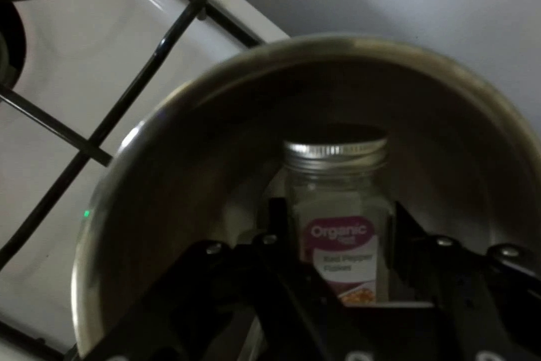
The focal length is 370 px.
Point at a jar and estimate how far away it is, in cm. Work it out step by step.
Location: (341, 206)
Edges: (291, 221), (393, 210)
Size in pixels = √((393 - 291)² + (221 - 210)²) = 103 px
Actual size ≈ 4.0 cm
Distance = focal length × actual size / size in pixels = 370 × 4.0 / 103 = 14.4 cm
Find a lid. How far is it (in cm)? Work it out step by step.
Location: (330, 147)
Edges: (284, 147), (386, 147)
Size in pixels = 386 - 284 = 102 px
Actual size ≈ 3.7 cm
Distance = focal length × actual size / size in pixels = 370 × 3.7 / 102 = 13.4 cm
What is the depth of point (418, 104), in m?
0.137
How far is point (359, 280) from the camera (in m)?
0.142
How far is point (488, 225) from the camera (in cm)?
15.9
